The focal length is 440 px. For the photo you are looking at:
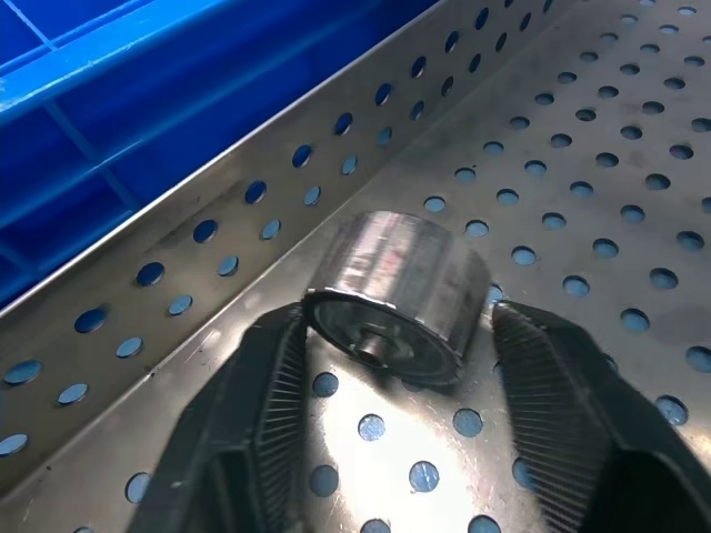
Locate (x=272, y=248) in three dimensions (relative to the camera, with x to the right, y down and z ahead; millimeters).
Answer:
(-21, -5, 122)

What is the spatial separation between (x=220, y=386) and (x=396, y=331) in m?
0.035

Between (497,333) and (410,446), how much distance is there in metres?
0.033

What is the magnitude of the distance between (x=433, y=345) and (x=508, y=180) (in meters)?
0.075

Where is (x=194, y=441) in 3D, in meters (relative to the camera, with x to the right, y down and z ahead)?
(-0.023, 0.026, 0.063)

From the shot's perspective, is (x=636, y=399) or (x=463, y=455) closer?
(x=636, y=399)

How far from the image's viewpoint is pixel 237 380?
7.4cm

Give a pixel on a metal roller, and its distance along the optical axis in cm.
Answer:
(400,289), 8.5 cm

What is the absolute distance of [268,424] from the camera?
6.8cm

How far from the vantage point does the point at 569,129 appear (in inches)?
5.81

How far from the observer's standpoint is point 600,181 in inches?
5.29

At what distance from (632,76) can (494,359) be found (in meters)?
0.126

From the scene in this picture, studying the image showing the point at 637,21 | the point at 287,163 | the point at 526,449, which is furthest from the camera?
the point at 637,21

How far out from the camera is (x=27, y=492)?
101 millimetres

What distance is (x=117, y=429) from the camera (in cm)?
10.6

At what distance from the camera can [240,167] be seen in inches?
3.87

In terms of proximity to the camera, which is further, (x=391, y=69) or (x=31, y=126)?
(x=391, y=69)

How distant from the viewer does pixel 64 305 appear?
0.085 metres
